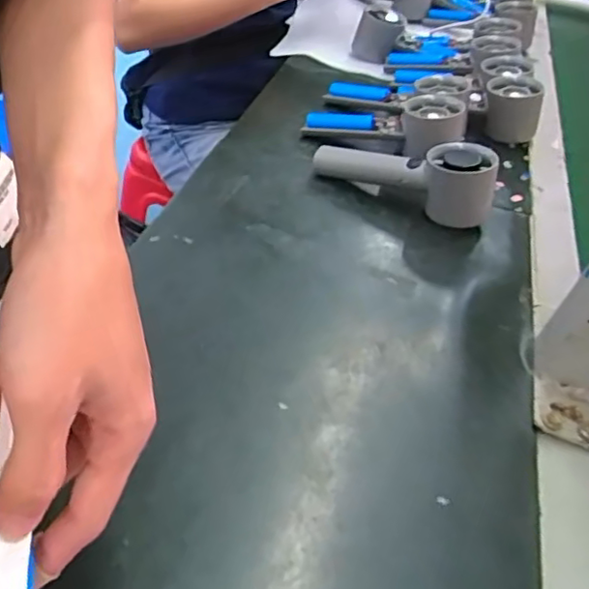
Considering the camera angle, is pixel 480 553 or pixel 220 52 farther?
pixel 220 52

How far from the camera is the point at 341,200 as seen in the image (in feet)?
1.859

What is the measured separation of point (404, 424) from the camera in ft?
1.281

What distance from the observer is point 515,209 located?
1.922 feet

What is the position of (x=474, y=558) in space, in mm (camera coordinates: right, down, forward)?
(90, 132, 340)

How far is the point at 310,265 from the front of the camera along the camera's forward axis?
50.2cm

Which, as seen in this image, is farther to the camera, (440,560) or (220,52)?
(220,52)

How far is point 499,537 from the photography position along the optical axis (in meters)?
0.346

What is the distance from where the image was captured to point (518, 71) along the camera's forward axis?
686 millimetres

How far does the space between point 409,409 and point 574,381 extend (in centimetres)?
10.9

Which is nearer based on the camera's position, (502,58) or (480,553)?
(480,553)

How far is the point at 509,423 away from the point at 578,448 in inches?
1.62

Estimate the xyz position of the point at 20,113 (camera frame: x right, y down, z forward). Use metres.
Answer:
(-0.116, -0.076, 0.248)

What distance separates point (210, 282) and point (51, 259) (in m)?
0.248

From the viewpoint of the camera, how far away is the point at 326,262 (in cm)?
51.0

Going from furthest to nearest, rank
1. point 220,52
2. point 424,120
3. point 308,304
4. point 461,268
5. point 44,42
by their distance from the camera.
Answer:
point 220,52 → point 424,120 → point 461,268 → point 308,304 → point 44,42

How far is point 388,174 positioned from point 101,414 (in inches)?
15.86

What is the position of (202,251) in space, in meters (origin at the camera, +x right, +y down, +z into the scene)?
(-0.072, -0.034, 0.479)

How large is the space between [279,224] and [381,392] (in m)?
0.188

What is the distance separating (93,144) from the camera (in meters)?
0.230

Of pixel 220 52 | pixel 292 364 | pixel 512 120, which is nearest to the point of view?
pixel 292 364

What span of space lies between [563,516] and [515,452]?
0.129ft

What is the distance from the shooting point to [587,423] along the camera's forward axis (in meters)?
0.396
